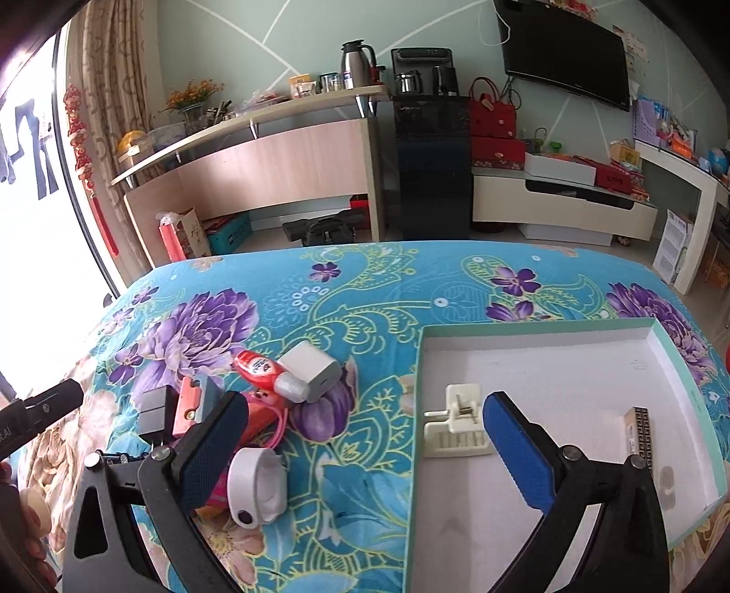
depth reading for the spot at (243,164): 1258 millimetres
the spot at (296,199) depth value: 1389 millimetres
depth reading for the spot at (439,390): 217 millimetres
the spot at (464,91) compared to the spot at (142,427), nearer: The spot at (142,427)
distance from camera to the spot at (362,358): 259 millimetres
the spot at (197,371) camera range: 262 millimetres
